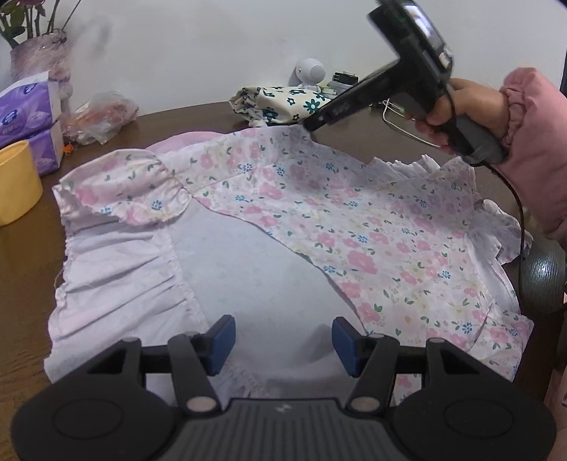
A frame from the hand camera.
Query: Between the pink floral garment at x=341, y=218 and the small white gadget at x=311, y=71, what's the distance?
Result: 613 millimeters
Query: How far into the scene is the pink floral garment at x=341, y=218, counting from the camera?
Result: 270 millimeters
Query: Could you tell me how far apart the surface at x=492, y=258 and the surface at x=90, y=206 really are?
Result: 388 millimeters
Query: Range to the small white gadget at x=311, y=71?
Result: 698 millimeters
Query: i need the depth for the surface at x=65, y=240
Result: 208 millimeters
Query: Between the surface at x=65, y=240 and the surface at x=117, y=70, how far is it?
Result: 484 millimeters
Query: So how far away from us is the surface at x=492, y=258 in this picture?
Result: 238 millimeters
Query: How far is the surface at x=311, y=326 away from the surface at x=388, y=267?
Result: 91 millimeters
